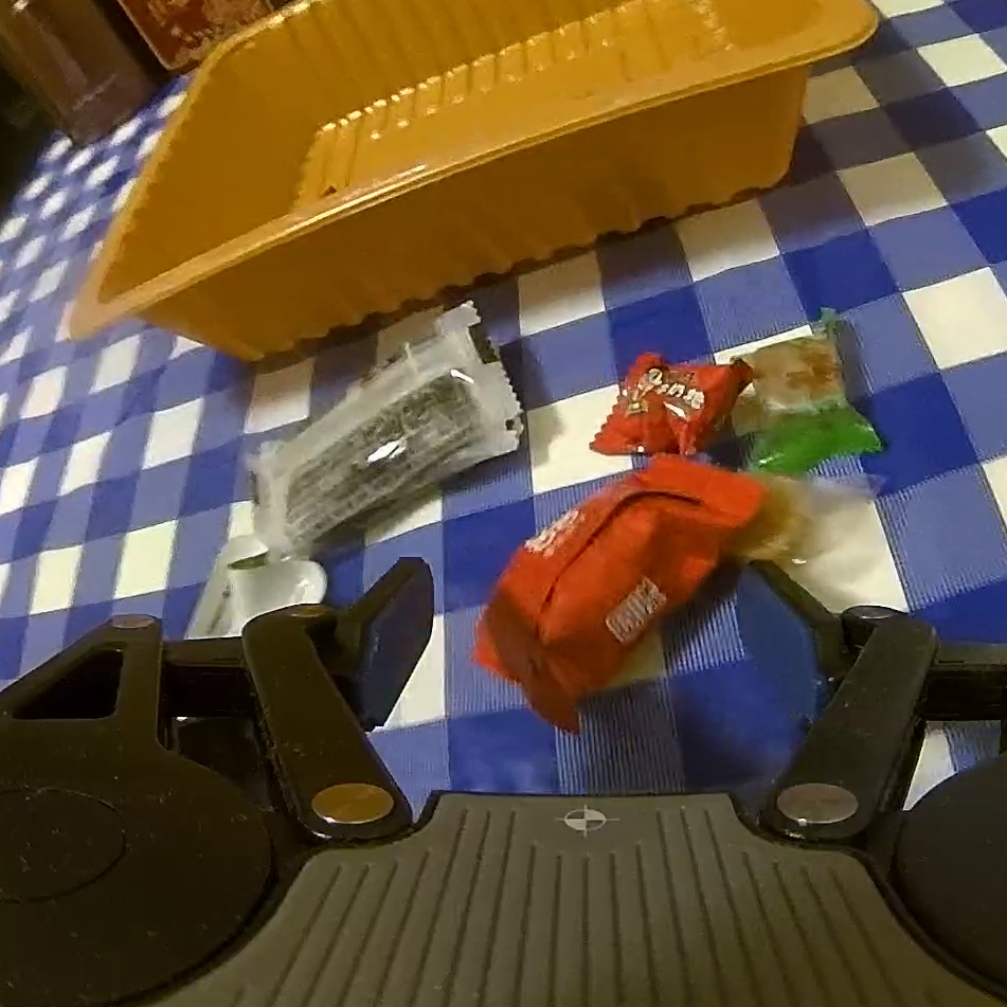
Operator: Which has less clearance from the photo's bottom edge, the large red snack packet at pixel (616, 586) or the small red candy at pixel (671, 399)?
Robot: The large red snack packet
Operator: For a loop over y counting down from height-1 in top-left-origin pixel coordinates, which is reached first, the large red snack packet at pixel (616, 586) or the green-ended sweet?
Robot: The large red snack packet
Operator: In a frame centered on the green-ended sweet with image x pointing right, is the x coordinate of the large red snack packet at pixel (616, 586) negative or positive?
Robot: Negative
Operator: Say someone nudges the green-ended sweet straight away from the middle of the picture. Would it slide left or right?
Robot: Right
